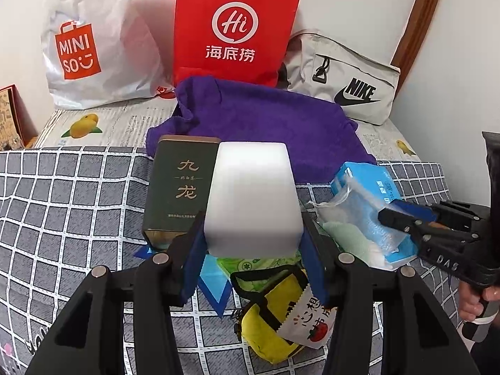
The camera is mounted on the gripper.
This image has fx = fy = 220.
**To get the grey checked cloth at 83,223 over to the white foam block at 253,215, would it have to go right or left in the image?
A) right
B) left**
A) right

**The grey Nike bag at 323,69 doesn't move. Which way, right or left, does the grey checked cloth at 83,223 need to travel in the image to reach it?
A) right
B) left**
A) right

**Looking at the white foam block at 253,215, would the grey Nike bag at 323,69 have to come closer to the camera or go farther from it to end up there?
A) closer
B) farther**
A) closer

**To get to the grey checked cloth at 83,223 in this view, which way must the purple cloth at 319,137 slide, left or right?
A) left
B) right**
A) left

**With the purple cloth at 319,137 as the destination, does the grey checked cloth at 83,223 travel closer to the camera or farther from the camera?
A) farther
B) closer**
A) farther

